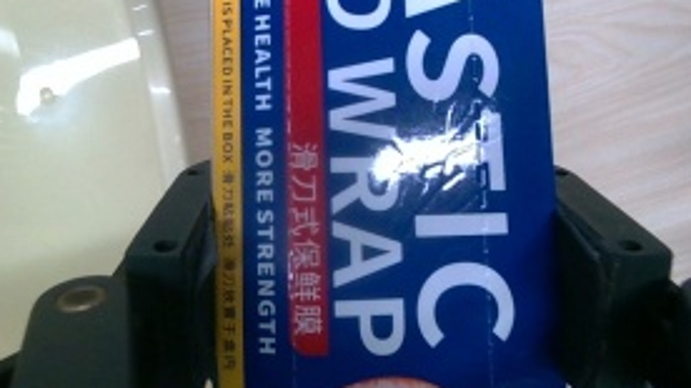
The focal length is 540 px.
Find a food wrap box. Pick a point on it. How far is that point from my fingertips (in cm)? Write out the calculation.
Where the fingertips would meet: pixel (367, 193), depth ≈ 11.2 cm
Food wrap box: pixel (381, 191), depth ≈ 8.6 cm
Ahead = object depth − fingertip depth = 8.6 − 11.2 = -2.6 cm
Right of the fingertips ≈ 0.0 cm
Down from the fingertips ≈ -0.2 cm
Distance = √(ahead² + right² + down²) = √((-2.6)² + 0.0² + (-0.2)²) = 2.6 cm
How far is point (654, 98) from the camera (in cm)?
38.1
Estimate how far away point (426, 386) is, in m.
0.08
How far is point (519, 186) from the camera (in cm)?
8.8
